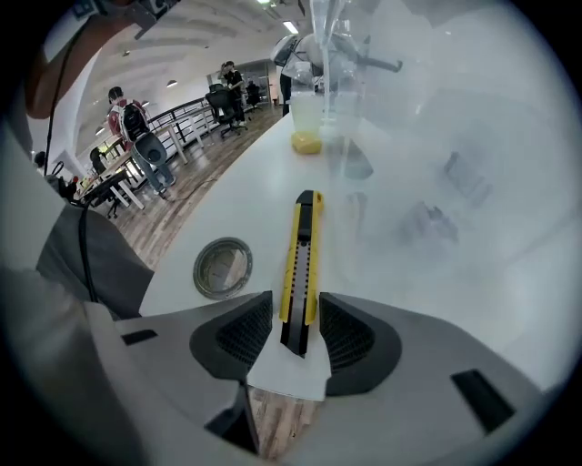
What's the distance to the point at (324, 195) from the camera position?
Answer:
18.0 centimeters
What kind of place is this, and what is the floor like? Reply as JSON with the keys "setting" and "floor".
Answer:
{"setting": "large indoor workspace or office", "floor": "wood-look planks"}
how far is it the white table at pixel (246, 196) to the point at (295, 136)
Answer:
18.2 centimeters
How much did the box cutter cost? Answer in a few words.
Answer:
Can't tell from the photo.
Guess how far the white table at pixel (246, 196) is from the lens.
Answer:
18.7 centimeters
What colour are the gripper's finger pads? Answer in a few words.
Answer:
Black.
